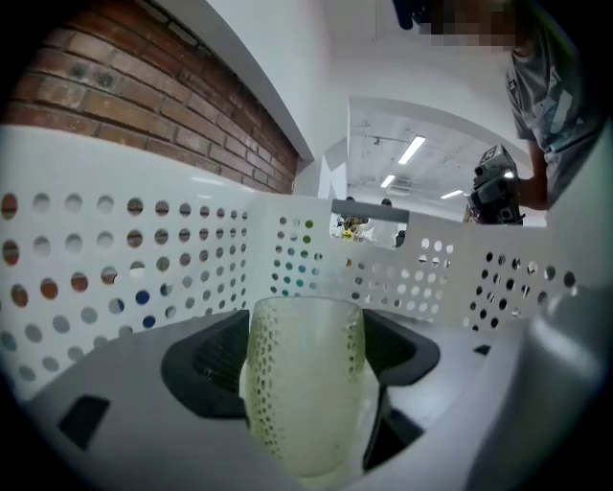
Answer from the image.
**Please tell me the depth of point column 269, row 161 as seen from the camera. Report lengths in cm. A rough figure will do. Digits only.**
68

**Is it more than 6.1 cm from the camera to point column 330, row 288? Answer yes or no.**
yes

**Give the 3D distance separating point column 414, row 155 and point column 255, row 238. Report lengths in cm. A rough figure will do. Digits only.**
473

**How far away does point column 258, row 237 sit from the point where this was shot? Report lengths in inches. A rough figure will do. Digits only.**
6

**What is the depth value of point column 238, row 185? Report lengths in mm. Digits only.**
129

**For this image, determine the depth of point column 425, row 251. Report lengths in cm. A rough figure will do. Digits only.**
12

